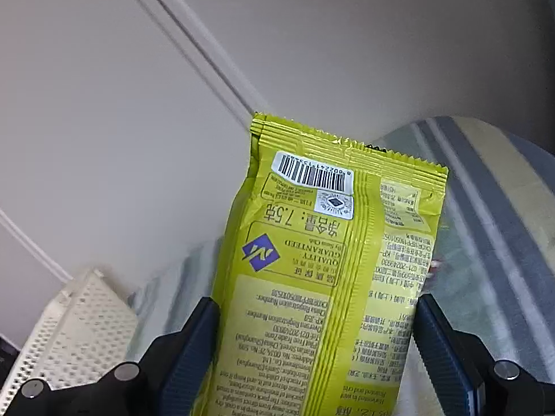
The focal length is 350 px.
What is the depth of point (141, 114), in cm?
34.6
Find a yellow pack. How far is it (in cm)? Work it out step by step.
Position in the image: (332, 226)
Opposite edges: (213, 288), (410, 337)
Size in pixels = sqrt((410 - 213)^2 + (337 - 288)^2) = 203 px
Real size ≈ 6.3 cm
Depth = focal length * real size / size in pixels = 350 * 6.3 / 203 = 10.9 cm
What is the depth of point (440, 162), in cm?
30.0
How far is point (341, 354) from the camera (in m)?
0.10
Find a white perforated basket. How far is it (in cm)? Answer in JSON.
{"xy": [81, 334], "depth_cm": 31.7}
